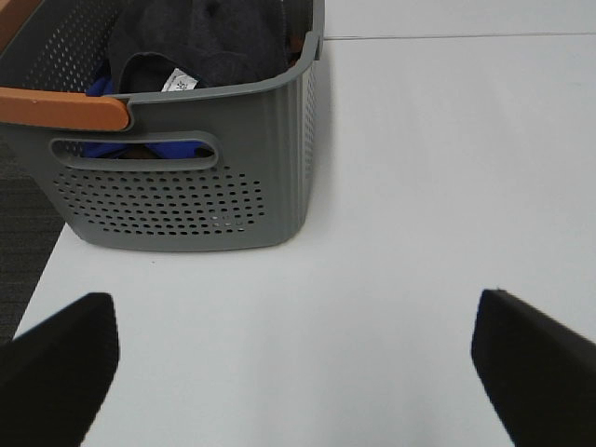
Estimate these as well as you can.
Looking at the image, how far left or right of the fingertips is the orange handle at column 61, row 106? left: 14.6 cm
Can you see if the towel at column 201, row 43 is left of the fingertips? yes
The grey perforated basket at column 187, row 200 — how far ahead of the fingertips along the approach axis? around 25.3 cm
